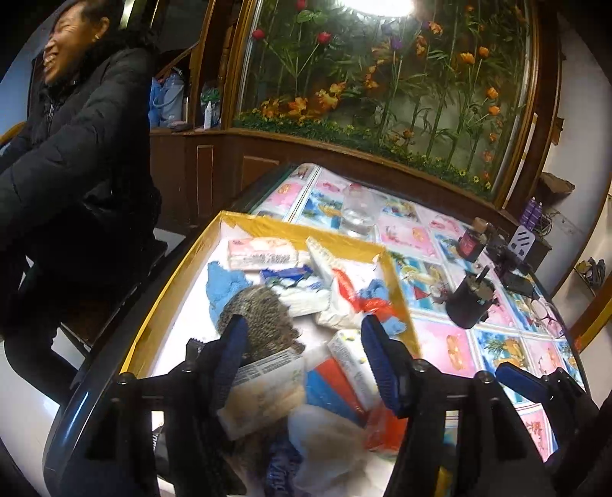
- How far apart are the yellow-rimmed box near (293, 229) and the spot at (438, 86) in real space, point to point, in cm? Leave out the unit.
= 136.6
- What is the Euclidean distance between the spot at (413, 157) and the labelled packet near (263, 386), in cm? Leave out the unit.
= 141.4
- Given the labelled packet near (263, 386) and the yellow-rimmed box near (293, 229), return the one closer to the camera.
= labelled packet
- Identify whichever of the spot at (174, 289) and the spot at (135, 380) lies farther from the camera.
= spot at (174, 289)
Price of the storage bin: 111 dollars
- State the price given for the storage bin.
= 111 dollars
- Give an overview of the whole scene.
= An open container full of assorted packets and cloth-like items sits on a table indoors, with dark gripper parts in the foreground. A smiling person in a black padded jacket sits at the left. Behind the table is a large wood-framed panel decorated with flowers.
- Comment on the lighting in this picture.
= The room is unevenly lit, with a bright white glare at the top and darker areas around the edges.
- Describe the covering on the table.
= The table has a colourful covering printed with a patchwork of pink and blue pictures.
